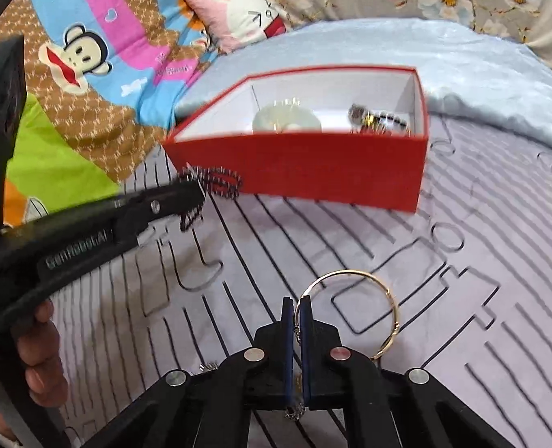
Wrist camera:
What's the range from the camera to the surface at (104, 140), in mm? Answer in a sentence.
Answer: The z-distance from the camera to the surface at (104, 140) is 383 millimetres.
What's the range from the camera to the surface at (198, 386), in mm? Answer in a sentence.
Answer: The z-distance from the camera to the surface at (198, 386) is 65 millimetres.
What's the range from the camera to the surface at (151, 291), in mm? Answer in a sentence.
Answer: The z-distance from the camera to the surface at (151, 291) is 187 millimetres.
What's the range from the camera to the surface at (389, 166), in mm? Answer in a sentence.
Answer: The z-distance from the camera to the surface at (389, 166) is 146 millimetres.
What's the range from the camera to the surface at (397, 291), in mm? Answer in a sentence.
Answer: The z-distance from the camera to the surface at (397, 291) is 134 millimetres.
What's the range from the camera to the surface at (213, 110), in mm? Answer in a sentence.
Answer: The z-distance from the camera to the surface at (213, 110) is 276 millimetres.
